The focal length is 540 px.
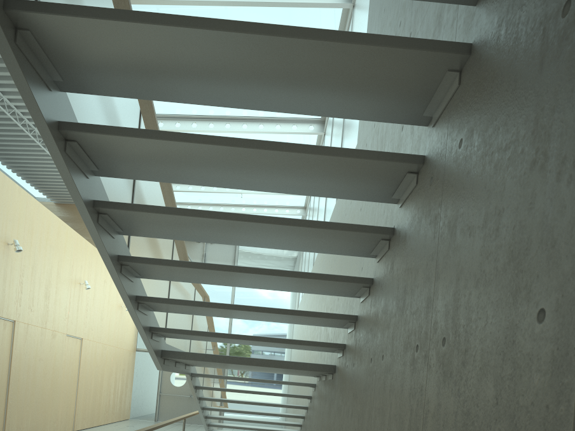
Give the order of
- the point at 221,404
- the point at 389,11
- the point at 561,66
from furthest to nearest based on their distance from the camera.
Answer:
the point at 221,404 → the point at 389,11 → the point at 561,66

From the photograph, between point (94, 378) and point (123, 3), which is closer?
point (123, 3)

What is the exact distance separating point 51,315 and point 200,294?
501 cm

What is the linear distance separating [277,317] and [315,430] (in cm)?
250

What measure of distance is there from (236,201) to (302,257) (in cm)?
230

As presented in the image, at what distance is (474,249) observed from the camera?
1612 mm

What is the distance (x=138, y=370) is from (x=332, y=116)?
14932 mm

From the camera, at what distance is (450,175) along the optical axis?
1.99 metres

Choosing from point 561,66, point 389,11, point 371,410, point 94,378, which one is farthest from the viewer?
point 94,378

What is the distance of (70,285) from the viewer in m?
10.8

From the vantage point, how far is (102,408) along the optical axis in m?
12.7

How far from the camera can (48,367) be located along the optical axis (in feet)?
31.6

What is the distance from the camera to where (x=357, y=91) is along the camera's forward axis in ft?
7.41

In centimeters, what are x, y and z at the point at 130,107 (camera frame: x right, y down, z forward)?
(-94, -62, 355)

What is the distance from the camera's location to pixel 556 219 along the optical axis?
1.17m

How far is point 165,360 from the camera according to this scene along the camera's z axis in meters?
4.65

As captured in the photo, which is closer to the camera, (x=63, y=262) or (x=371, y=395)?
(x=371, y=395)

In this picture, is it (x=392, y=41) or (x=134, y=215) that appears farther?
(x=134, y=215)

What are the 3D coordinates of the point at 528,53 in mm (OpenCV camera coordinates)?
(584, -373, 1502)

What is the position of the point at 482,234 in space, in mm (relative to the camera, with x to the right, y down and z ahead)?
(544, 55, 1574)

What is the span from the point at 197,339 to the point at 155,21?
286 cm

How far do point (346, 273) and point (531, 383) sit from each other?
3.49 meters

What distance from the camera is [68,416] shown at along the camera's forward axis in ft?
34.7
